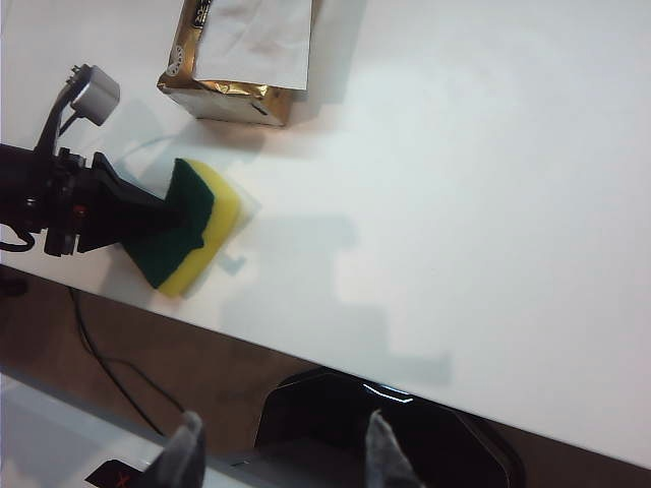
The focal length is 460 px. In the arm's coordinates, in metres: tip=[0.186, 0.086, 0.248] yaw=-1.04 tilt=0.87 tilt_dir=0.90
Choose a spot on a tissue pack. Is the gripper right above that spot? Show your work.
Tissue pack: pixel (239, 61)
Where the gripper would land: (459, 380)
Error right in the picture ≈ -0.140 m
Error up in the picture ≈ 0.226 m
Picture right, in the arm's axes = (cos(yaw), sin(yaw)) = (cos(-1.04), sin(-1.04)) = (0.506, -0.862)
Picture up, in the arm's axes = (-sin(yaw), cos(yaw)) = (0.862, 0.506)
Move = error right × picture right + error up × picture up = -0.140 × (0.506, -0.862) + 0.226 × (0.862, 0.506) = (0.124, 0.235) m
Goal = tip + move = (0.186, 0.086) + (0.124, 0.235) = (0.310, 0.321) m
Distance to move = √(0.124² + 0.235²) = 0.266 m
Lined up (within 0.02 m)? 0.266 ≥ 0.02, so no
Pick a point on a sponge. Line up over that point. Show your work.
Sponge: pixel (194, 234)
Where the gripper would land: (459, 380)
Error right in the picture ≈ -0.199 m
Error up in the picture ≈ 0.107 m
Picture right, in the arm's axes = (cos(yaw), sin(yaw)) = (cos(-1.04), sin(-1.04)) = (0.506, -0.862)
Picture up, in the arm's axes = (-sin(yaw), cos(yaw)) = (0.862, 0.506)
Move = error right × picture right + error up × picture up = -0.199 × (0.506, -0.862) + 0.107 × (0.862, 0.506) = (-0.008, 0.226) m
Goal = tip + move = (0.186, 0.086) + (-0.008, 0.226) = (0.178, 0.312) m
Distance to move = √((-0.008)² + 0.226²) = 0.226 m
Lined up before moving (within 0.02 m)? 0.226 ≥ 0.02, so no
